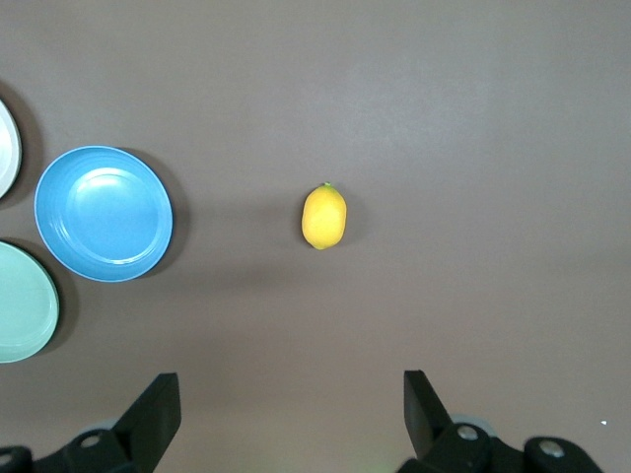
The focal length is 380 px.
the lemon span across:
0.06 m
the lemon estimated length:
0.09 m
